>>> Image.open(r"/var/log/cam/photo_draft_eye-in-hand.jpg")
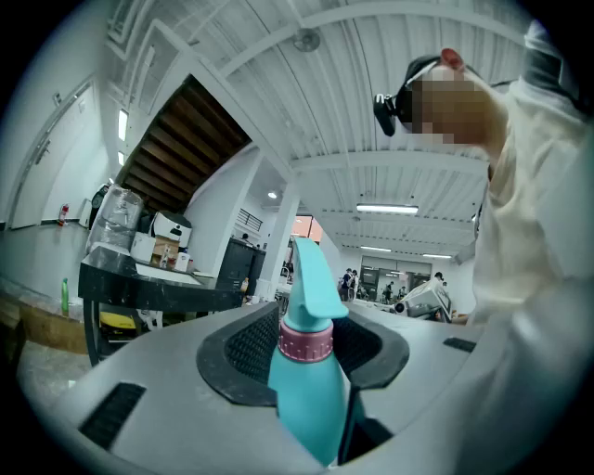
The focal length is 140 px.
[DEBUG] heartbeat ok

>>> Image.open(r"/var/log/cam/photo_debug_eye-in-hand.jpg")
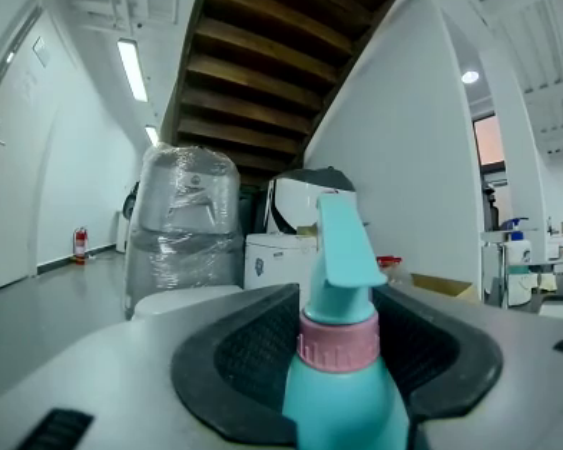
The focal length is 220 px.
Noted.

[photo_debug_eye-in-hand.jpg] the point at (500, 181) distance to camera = 406 cm
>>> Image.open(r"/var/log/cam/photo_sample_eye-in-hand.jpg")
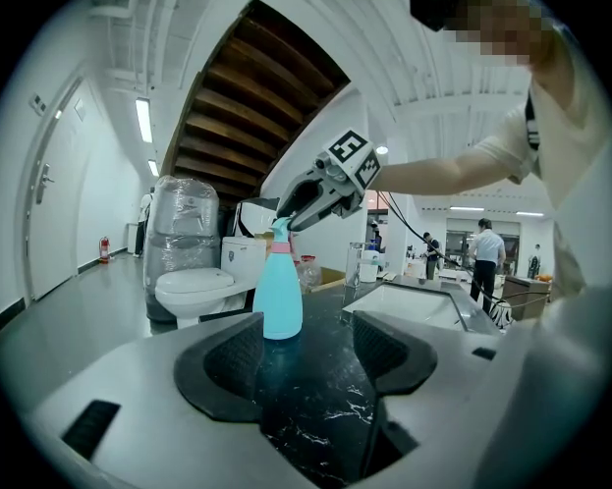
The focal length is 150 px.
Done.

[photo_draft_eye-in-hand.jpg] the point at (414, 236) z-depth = 382 cm
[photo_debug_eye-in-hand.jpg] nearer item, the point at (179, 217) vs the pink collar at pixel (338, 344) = the pink collar at pixel (338, 344)
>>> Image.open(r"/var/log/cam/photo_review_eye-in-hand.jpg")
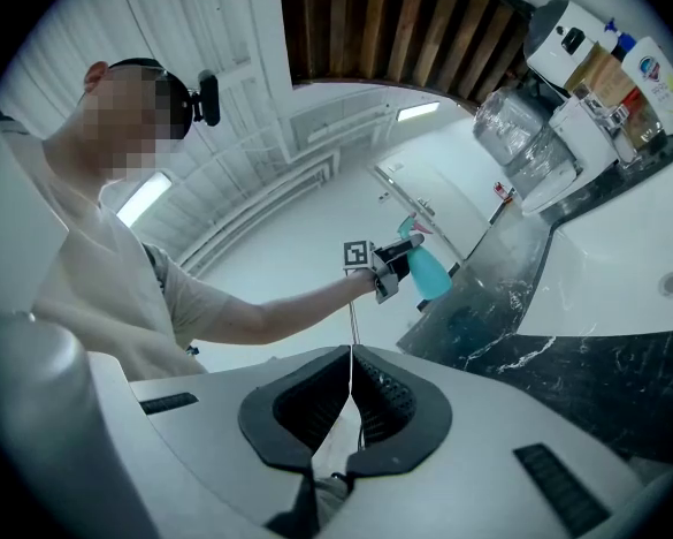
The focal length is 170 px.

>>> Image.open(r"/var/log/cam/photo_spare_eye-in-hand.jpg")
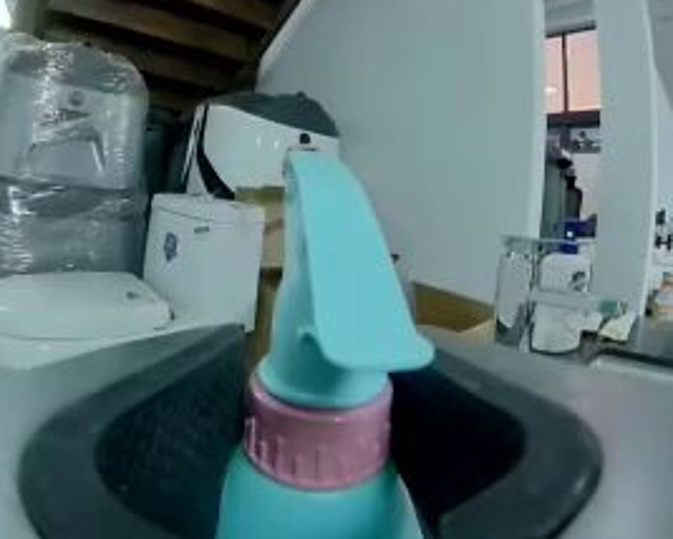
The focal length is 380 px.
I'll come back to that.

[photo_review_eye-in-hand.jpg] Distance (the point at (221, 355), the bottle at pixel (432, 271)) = 270 cm
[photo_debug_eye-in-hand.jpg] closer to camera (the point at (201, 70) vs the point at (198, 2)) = the point at (198, 2)
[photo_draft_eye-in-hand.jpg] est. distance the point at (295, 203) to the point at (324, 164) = 85 cm
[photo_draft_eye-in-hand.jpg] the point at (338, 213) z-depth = 380 cm
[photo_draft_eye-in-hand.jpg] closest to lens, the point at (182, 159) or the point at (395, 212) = the point at (182, 159)
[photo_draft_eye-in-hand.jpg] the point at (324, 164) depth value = 202 cm
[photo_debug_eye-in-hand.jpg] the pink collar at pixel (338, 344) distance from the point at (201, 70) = 182 cm
